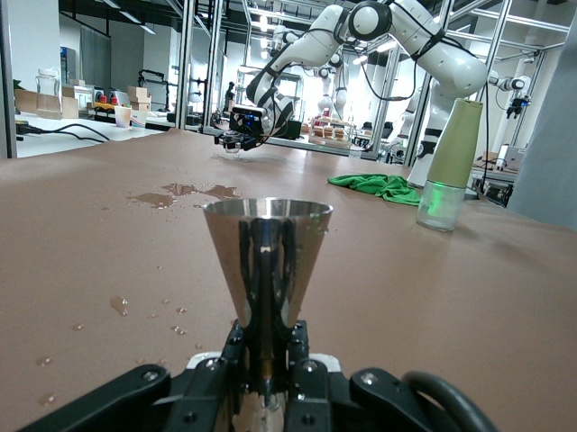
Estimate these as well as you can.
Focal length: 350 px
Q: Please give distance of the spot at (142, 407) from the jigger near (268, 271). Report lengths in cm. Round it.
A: Roughly 5 cm
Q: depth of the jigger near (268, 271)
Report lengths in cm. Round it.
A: Roughly 11 cm
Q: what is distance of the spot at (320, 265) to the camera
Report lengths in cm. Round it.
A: Roughly 40 cm
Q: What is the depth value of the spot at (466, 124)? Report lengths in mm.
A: Roughly 595 mm
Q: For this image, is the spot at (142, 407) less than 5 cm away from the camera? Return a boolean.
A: False
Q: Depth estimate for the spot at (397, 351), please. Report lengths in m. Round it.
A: Roughly 0.26 m
